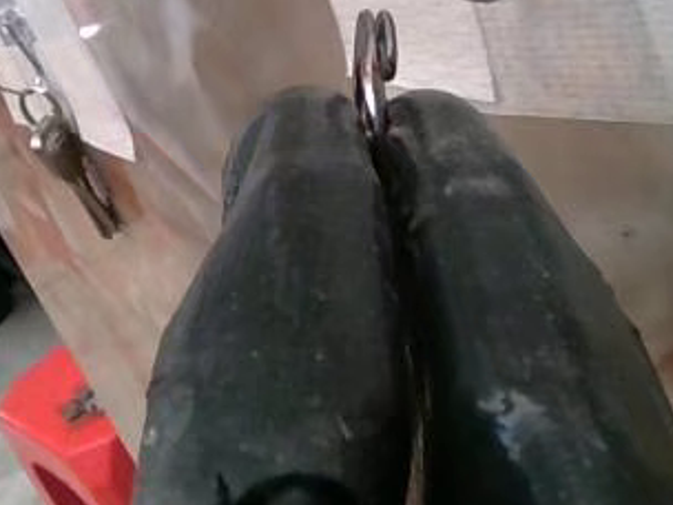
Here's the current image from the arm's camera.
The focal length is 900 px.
[INFO] sensor-to-pixel (191, 233) distance: 28.1 cm
[INFO] nearer the camera, pixel (182, 138) or pixel (1, 60): pixel (182, 138)
[INFO] pixel (74, 235) camera depth: 38.7 cm
[INFO] pixel (74, 235)–pixel (607, 291) distance: 34.3 cm
[INFO] distance camera to pixel (607, 291): 7.2 cm
[INFO] estimated 3D distance, pixel (182, 138) to pixel (191, 233): 4.1 cm
[INFO] pixel (293, 3) camera range: 16.9 cm
[INFO] pixel (543, 3) depth: 12.1 cm
